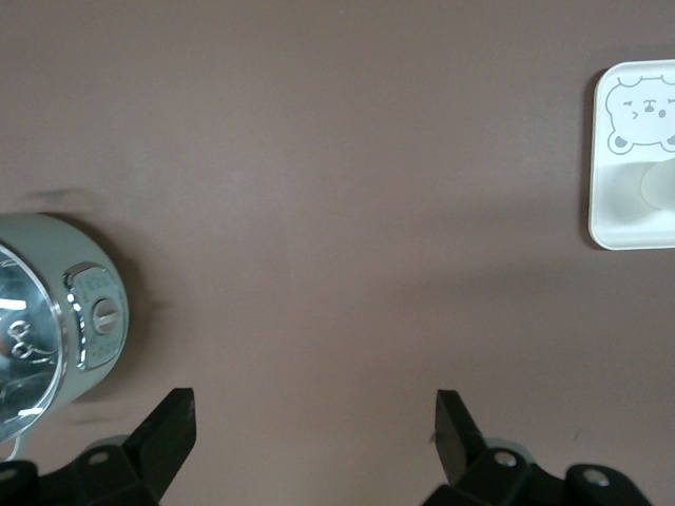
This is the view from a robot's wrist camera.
From the end effector fingertips to the steel pot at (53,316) it is 371 millimetres.
